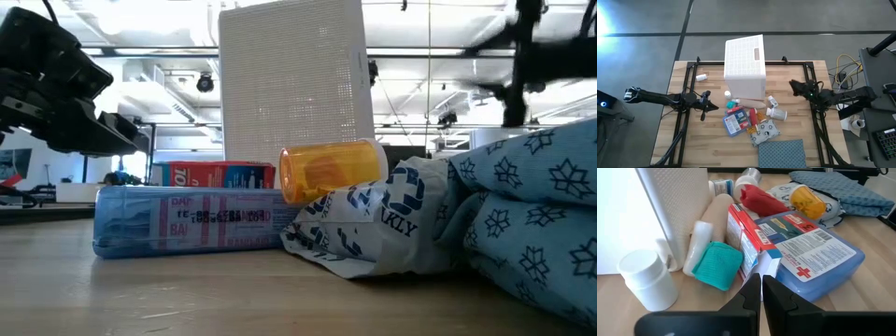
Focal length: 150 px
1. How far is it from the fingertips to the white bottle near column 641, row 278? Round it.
My estimate: 13 cm.
